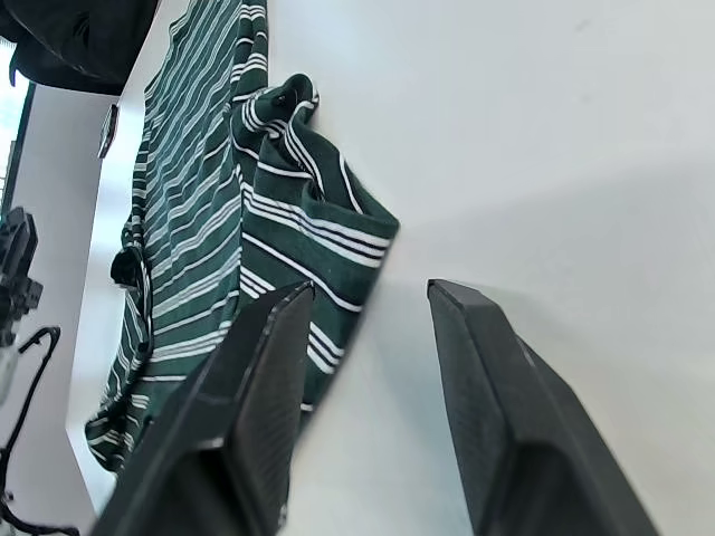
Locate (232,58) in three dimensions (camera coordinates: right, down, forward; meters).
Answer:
(-0.096, -0.167, 0.254)

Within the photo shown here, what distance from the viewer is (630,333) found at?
0.076m

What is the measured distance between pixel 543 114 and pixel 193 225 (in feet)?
0.836

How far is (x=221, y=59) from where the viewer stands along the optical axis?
27.6 cm

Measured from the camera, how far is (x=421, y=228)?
0.118 metres

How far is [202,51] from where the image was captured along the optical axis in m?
0.319

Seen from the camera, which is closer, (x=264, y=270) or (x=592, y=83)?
(x=592, y=83)

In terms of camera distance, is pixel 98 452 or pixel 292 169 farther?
pixel 98 452

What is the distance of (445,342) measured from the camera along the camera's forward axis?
0.083 metres

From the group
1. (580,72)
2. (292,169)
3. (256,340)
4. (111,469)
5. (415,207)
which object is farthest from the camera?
(111,469)

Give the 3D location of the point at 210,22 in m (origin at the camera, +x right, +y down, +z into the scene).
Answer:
(-0.140, -0.241, 0.314)

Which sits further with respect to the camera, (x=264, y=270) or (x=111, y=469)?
(x=111, y=469)

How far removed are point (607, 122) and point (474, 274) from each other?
0.049m

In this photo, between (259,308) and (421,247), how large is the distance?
2.49 inches

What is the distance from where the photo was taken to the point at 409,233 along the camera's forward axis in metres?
0.121

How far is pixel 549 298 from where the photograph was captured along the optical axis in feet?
0.286

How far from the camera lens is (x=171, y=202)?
1.052ft

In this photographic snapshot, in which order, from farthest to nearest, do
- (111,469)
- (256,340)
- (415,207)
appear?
(111,469) → (415,207) → (256,340)

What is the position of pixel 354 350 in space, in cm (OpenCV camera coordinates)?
(-0.2, 2.7, 13.3)

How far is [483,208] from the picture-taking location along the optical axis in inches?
4.03

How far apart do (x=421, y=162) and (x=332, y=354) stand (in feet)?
0.269

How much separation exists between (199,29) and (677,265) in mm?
428

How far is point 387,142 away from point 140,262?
345 millimetres
